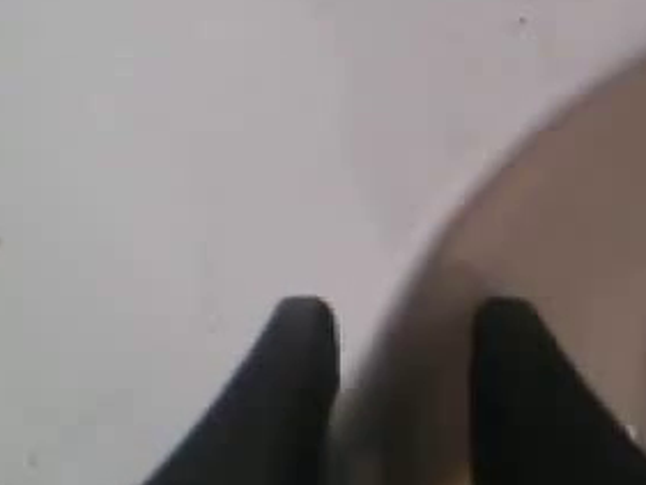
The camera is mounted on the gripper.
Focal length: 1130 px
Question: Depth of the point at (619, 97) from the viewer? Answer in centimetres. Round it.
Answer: 14

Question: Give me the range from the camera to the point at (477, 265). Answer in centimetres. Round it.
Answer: 15

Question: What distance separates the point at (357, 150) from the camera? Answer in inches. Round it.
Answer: 6

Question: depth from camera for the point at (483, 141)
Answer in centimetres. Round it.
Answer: 14

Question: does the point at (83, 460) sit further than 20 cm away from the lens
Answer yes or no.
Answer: no

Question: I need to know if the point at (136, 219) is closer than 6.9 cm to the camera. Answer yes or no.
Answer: no

